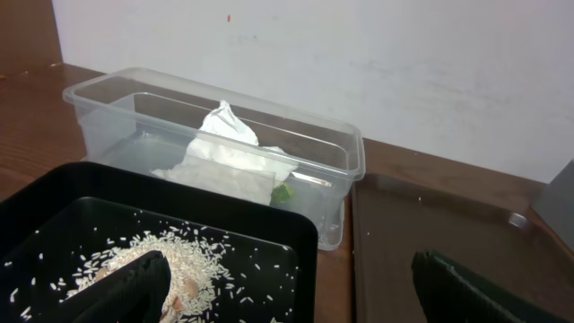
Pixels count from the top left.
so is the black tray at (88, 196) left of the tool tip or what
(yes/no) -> Yes
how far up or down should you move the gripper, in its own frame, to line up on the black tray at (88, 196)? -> 10.1 cm down
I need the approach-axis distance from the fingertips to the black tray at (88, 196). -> Approximately 19.7 cm
